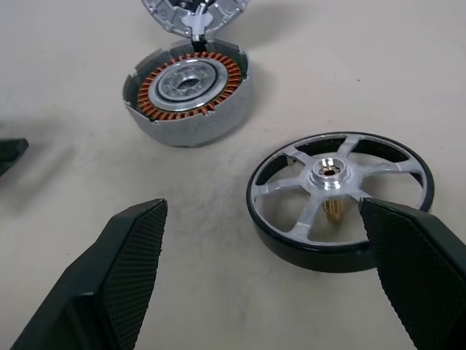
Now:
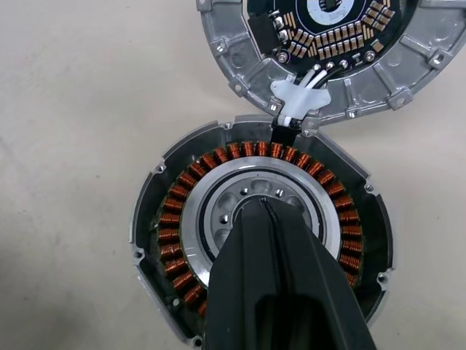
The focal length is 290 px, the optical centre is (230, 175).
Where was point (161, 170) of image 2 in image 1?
[135, 75]
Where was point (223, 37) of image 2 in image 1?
[152, 3]
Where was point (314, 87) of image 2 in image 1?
[202, 14]
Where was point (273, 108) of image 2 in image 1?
[187, 32]
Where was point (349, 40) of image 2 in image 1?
out of view
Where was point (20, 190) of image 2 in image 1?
[70, 119]
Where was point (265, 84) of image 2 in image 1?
[180, 22]
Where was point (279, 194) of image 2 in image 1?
[196, 69]
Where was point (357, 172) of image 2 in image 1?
[235, 48]
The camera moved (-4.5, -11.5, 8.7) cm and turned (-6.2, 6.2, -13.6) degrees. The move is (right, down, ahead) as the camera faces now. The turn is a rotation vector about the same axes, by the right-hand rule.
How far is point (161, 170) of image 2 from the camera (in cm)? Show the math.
Match in image 1: (135, 75)
Lens distortion: small
Without the rotation = (135, 75) rotated by (6.2, -6.2, 13.6) degrees = (126, 8)
Shift in y = 8 − 170 = -162 px
Pixels from centre = 8 − 175 = -167 px
Depth = (focal length × move down − pixels from centre × move ahead) ÷ shift = (290 × (-11.5) − (-167) × 8.7) ÷ (-162) = (-3335 − (-1452.9)) ÷ (-162) = -1882.1 ÷ (-162) = 11.6 cm
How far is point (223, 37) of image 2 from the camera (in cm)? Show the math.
Match in image 1: (152, 3)
Lens distortion: small
Without the rotation = (152, 3) rotated by (6.2, -6.2, 13.6) degrees = (162, -68)
Shift in y = -68 − 37 = -105 px
Pixels from centre = -68 − 175 = -243 px
Depth = (focal length × move down − pixels from centre × move ahead) ÷ shift = (290 × (-11.5) − (-243) × 8.7) ÷ (-105) = (-3335 − (-2114.1)) ÷ (-105) = -1220.9 ÷ (-105) = 11.6 cm
